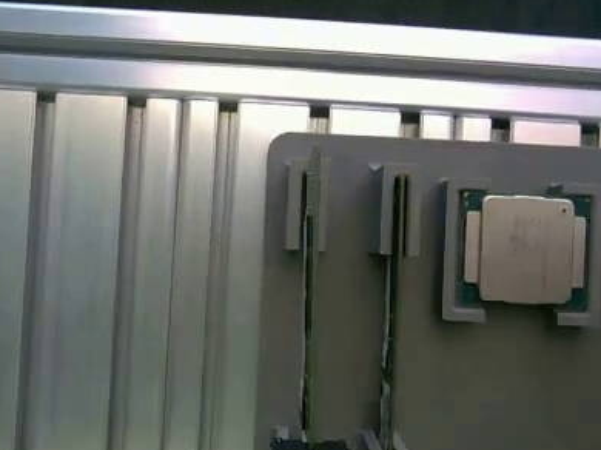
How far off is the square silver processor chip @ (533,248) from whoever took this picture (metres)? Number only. 0.245
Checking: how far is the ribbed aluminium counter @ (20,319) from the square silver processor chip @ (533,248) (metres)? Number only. 0.216
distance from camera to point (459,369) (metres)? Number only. 0.254
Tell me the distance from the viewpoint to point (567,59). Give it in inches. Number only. 10.7
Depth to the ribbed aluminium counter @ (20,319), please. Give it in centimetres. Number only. 25.6
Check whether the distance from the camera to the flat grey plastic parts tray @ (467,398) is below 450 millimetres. Yes
